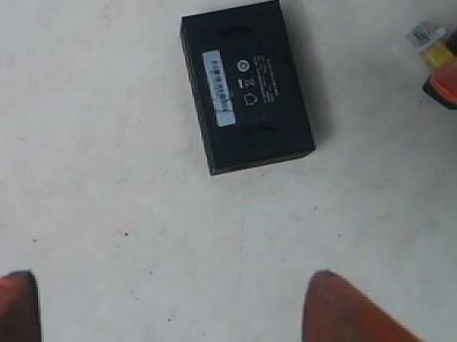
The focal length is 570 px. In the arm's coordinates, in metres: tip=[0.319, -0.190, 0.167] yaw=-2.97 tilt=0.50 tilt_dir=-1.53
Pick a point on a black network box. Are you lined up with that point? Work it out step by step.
Black network box: at (251, 110)
Where the gripper would land: (148, 268)
Error right in the image ≈ 0.050 m
Error up in the image ≈ 0.080 m
Image right, in the arm's axes = (cos(yaw), sin(yaw)) = (cos(-2.97), sin(-2.97)) = (-0.985, -0.171)
Image up, in the arm's axes = (-sin(yaw), cos(yaw)) = (0.171, -0.985)
Move = error right × image right + error up × image up = 0.050 × (-0.985, -0.171) + 0.080 × (0.171, -0.985) = (-0.036, -0.087) m
New position = tip + move = (0.319, -0.190) + (-0.036, -0.087) = (0.283, -0.277) m
Length of the move = √((-0.036)² + (-0.087)²) = 0.094 m
Lined up (within 0.02 m)? 0.094 ≥ 0.02, so no
